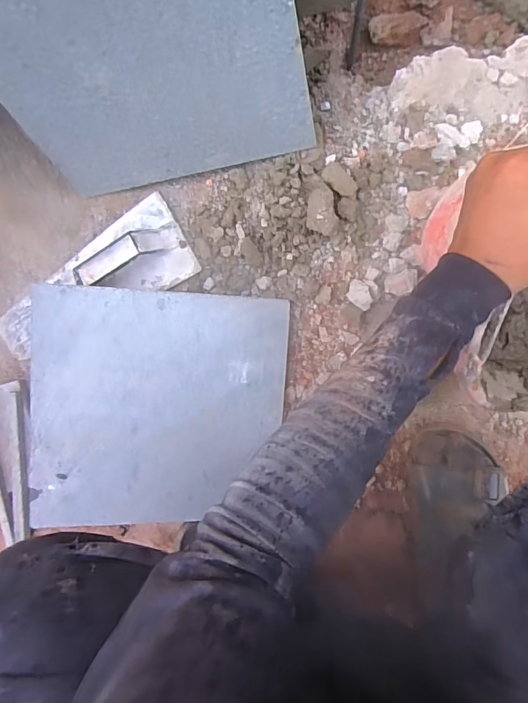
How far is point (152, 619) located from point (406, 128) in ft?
1.681

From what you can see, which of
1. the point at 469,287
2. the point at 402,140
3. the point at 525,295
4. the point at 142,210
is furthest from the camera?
the point at 142,210

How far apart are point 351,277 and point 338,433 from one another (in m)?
0.300

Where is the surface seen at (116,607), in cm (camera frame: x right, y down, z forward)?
(-8.8, 15.4, 26.2)

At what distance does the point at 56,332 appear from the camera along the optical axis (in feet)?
1.634

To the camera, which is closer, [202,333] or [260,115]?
[260,115]

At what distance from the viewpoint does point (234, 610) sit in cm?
24.4

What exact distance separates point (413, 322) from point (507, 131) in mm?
340

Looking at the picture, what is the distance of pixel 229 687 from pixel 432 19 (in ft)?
2.030

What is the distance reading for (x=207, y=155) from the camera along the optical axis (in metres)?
0.500

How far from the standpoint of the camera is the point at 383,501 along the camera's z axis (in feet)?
1.896

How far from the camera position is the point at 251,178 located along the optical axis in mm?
525

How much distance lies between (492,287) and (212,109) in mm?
330

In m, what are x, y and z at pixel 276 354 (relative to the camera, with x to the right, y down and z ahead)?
(0.016, 0.004, 0.557)

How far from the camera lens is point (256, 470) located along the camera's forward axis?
0.947 ft

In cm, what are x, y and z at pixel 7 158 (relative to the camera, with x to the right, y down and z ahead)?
(-33.2, -25.0, 56.7)

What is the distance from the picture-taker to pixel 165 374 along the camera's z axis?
1.740ft

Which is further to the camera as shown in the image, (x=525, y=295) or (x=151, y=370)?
(x=151, y=370)

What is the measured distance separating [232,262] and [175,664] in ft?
1.394

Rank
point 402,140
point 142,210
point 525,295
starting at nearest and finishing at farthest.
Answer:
point 525,295
point 402,140
point 142,210

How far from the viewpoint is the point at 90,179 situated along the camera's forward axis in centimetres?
53.5

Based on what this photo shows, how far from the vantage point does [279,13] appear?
36.7 centimetres

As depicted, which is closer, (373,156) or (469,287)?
(469,287)
